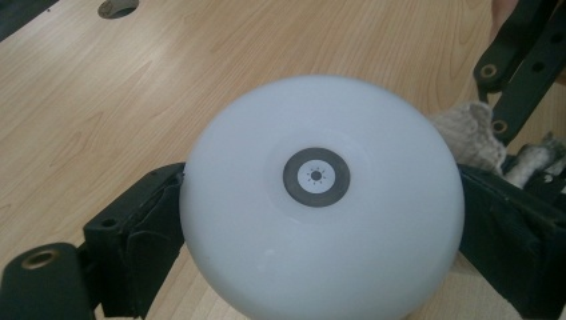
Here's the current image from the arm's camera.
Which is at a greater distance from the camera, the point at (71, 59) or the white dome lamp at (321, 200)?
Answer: point at (71, 59)
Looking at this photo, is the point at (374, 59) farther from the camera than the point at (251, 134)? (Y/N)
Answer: Y.
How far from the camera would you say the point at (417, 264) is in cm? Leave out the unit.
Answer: 6.8
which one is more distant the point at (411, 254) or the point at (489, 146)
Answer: point at (489, 146)
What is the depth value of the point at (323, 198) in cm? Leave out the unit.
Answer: 7.4
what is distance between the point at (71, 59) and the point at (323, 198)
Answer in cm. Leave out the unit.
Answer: 35.0
